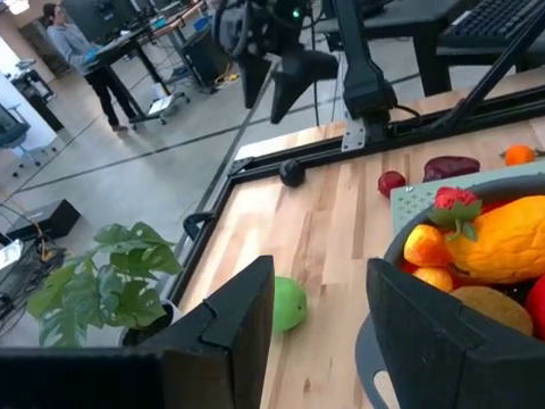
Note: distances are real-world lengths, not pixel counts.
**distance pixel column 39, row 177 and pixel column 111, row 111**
1.4 m

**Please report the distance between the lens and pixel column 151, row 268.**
0.5 m

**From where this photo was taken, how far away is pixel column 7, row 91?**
5.1 m

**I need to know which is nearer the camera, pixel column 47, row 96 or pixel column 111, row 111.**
pixel column 111, row 111

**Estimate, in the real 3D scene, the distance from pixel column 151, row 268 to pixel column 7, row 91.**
6.0 m

